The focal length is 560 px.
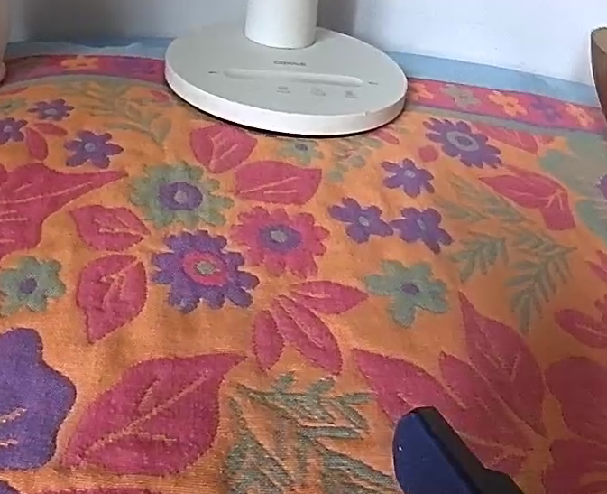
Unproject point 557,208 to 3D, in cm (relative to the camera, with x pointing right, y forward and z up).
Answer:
(14.6, 29.0, 2.1)

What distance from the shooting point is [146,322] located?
18.2 cm

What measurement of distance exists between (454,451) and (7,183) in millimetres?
220

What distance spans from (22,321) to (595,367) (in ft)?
0.727

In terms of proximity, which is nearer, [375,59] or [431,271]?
[431,271]

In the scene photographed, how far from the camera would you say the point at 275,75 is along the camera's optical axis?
33.0 cm

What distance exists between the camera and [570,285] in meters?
0.239

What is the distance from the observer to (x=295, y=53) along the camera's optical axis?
0.358 metres

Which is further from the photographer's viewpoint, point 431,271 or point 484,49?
point 484,49

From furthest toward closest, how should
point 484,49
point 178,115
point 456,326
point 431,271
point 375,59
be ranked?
point 484,49, point 375,59, point 178,115, point 431,271, point 456,326

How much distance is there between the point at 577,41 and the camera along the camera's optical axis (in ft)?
1.599

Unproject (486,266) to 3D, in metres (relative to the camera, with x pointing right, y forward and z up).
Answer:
(0.082, 0.238, -0.008)

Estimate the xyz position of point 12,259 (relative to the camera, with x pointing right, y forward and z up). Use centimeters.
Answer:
(-11.1, 19.2, -0.5)

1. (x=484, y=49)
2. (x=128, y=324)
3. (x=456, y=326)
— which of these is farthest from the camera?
(x=484, y=49)

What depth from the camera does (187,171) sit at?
258 mm

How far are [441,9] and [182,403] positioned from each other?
0.423m

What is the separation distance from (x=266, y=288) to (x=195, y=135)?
115 millimetres

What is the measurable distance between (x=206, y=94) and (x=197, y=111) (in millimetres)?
14

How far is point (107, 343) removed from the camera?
0.172 m

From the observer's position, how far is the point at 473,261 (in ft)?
0.786

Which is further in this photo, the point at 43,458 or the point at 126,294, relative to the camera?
the point at 126,294

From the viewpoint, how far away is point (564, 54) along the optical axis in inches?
19.51

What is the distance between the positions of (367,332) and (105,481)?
103 mm
